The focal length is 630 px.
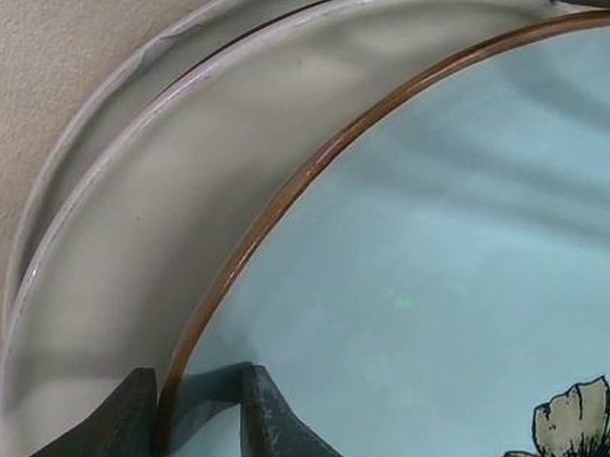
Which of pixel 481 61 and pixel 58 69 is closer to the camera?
pixel 481 61

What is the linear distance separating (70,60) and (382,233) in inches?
3.52

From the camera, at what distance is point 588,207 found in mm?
167

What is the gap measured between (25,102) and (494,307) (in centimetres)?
13.5

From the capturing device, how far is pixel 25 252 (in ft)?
0.555

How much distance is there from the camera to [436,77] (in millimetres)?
128

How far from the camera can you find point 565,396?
0.646ft

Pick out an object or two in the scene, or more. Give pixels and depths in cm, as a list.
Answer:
- mint green plate [511,253]: 16.7 cm

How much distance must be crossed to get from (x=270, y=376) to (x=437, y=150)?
6.3 cm

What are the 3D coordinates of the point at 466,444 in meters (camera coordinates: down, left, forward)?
(0.066, -0.048, 0.191)

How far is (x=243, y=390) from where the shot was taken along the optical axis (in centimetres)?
12.7

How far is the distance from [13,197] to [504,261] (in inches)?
5.16

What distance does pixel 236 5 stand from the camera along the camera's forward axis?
0.540 ft

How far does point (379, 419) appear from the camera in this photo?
0.569 ft

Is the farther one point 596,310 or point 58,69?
point 596,310

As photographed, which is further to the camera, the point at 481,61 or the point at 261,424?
the point at 481,61

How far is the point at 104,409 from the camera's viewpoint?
10.6 centimetres

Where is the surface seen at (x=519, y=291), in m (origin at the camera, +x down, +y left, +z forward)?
(0.017, -0.057, 0.174)
